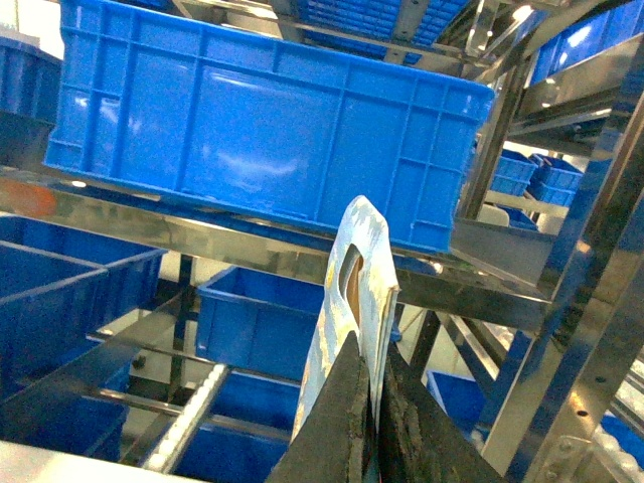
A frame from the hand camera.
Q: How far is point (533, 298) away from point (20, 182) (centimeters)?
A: 52.6 centimeters
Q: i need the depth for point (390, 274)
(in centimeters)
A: Roughly 8.7 centimeters from the viewpoint.
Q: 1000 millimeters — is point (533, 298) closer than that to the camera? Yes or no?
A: yes
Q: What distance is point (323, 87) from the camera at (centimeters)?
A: The depth is 38.1 centimeters.
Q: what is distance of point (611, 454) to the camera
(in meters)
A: Roughly 0.524 meters.
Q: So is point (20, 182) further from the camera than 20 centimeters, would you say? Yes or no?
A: yes
